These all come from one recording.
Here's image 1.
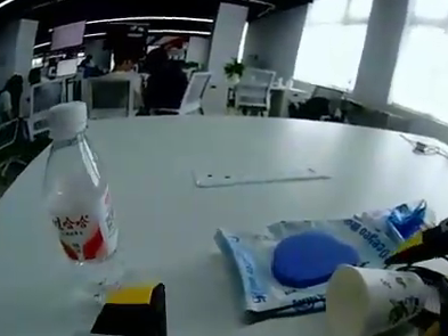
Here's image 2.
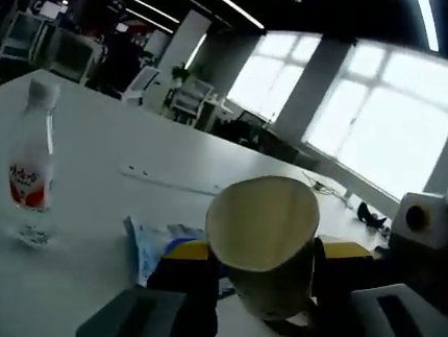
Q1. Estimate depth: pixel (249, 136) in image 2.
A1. 282.6 centimeters

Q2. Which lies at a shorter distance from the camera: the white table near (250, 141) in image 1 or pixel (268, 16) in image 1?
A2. the white table near (250, 141) in image 1

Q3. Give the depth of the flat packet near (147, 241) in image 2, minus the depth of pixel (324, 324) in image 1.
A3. 10.3 centimeters

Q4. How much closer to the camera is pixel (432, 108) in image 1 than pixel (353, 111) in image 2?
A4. 61.3 centimeters

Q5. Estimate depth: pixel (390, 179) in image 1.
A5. 50.8 centimeters

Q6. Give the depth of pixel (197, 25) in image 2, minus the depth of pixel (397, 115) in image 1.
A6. 282.2 centimeters

